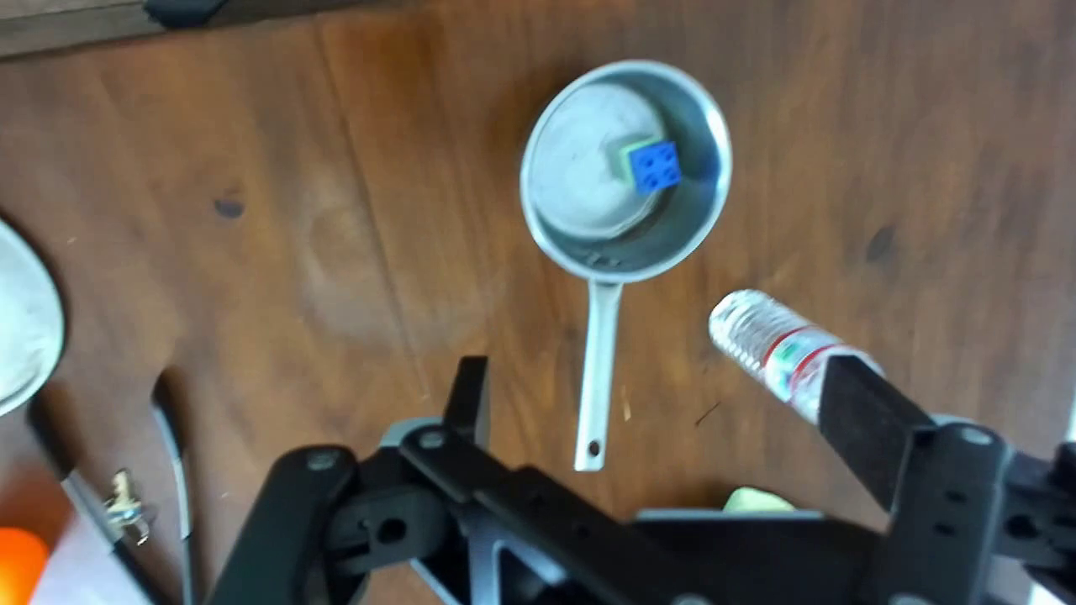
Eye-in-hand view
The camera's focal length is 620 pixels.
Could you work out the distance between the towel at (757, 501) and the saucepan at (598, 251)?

about 14.3 inches

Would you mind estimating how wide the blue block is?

about 1.5 inches

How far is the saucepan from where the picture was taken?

about 19.8 inches

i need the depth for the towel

about 26.5 inches

